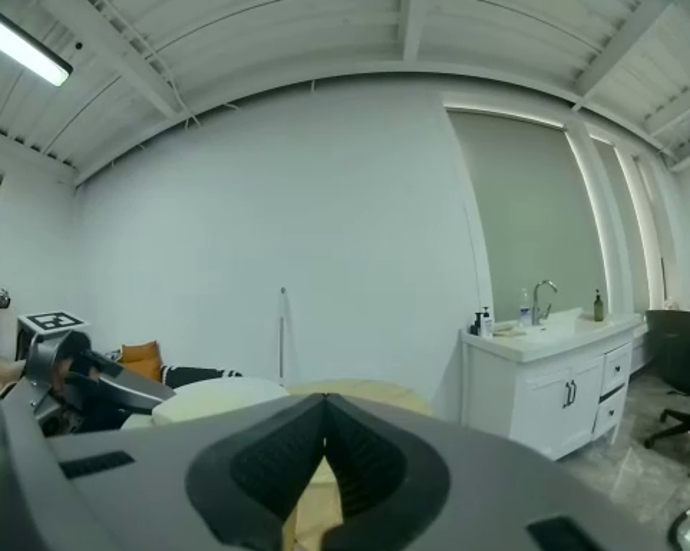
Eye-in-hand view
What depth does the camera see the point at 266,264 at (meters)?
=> It's about 1.237 m away.
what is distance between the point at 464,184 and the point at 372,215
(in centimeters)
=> 62.1 cm
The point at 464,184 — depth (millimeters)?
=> It's roughly 1214 mm from the lens.
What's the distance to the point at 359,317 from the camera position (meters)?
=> 1.161 m, roughly.
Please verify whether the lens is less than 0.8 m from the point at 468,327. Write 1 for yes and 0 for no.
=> 0
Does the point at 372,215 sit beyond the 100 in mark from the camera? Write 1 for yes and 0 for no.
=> 0
